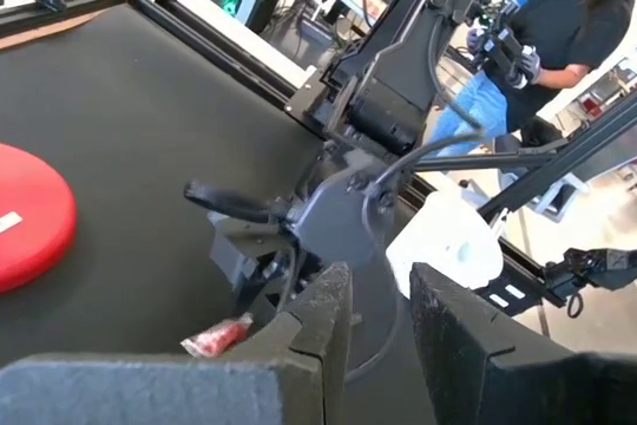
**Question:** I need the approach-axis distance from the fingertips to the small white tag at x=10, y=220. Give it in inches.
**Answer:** 7.8 in.

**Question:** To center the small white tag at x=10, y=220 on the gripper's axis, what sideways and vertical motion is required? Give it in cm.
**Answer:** Left by 29.4 cm and down by 5.6 cm.

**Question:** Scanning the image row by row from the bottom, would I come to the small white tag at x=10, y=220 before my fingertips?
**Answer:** No.

